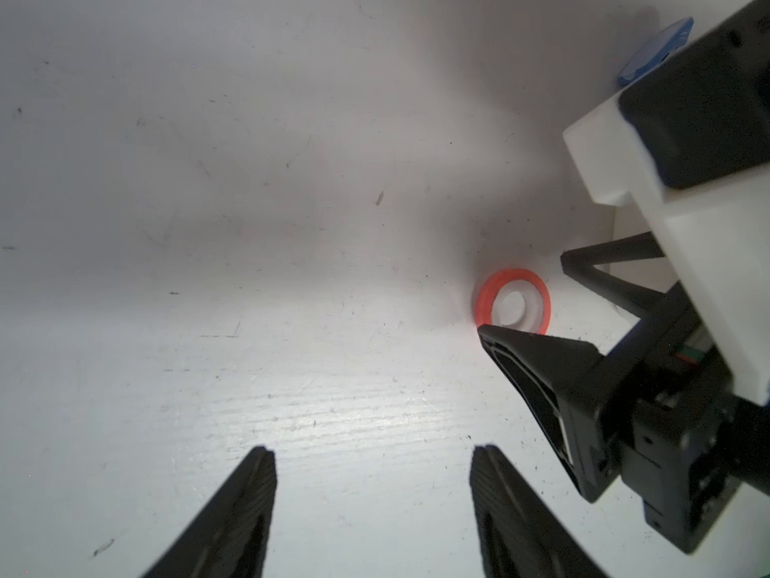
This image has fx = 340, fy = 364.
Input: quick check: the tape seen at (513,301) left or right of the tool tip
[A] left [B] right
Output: [B] right
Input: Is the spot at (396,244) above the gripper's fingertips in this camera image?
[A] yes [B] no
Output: [A] yes
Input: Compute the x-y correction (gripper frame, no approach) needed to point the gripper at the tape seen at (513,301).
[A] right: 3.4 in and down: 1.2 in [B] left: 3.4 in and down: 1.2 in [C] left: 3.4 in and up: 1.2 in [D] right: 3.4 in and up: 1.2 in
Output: [A] right: 3.4 in and down: 1.2 in
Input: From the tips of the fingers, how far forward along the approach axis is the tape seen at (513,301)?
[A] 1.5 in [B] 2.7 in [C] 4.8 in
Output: [C] 4.8 in
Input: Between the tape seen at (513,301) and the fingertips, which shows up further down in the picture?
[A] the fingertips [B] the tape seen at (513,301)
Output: [A] the fingertips
